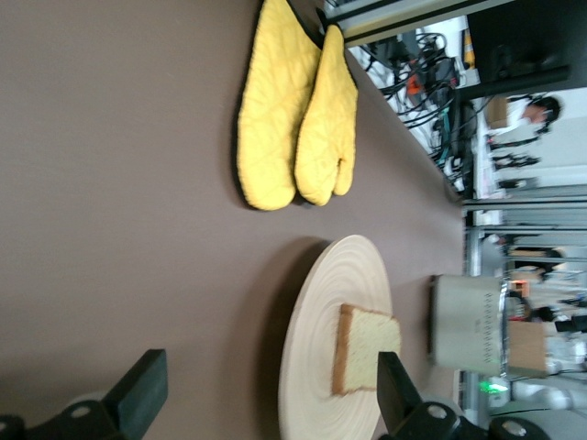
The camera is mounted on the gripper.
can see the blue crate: false
